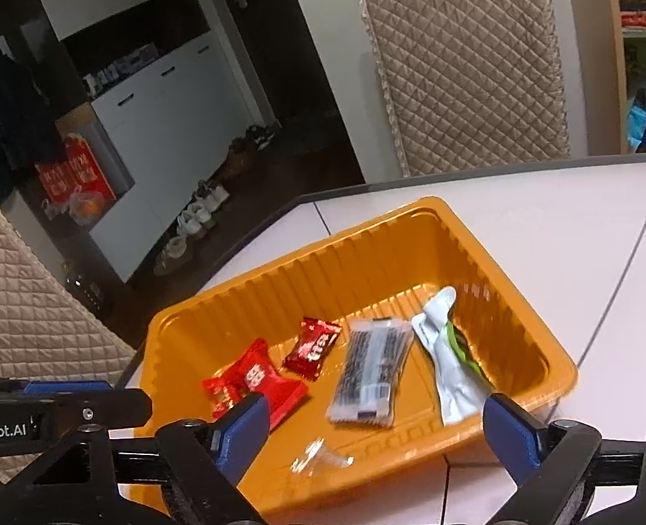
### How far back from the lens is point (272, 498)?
212 mm

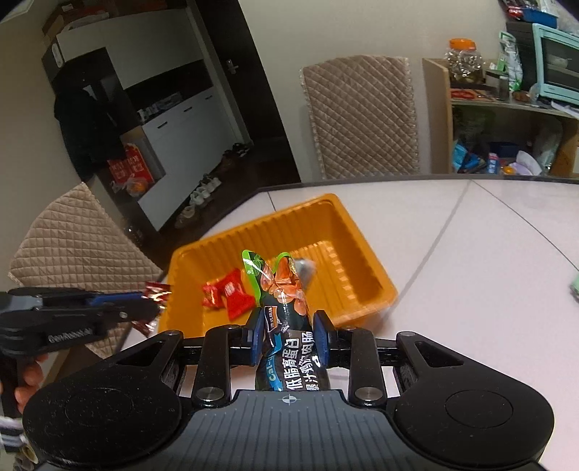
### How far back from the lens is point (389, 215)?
426 mm

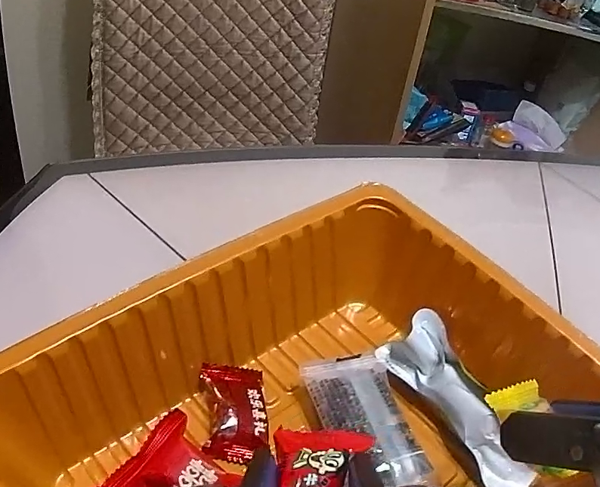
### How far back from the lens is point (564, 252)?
432 mm

